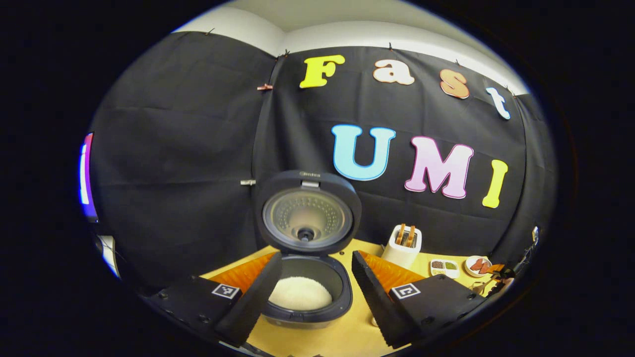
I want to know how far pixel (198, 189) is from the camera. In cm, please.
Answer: 64.3
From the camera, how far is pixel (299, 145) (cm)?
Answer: 87.8
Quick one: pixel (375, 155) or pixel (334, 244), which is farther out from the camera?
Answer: pixel (375, 155)
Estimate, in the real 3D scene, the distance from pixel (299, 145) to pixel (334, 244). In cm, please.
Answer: 67.6
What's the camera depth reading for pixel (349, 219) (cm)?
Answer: 33.6
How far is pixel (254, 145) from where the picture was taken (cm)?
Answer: 94.6
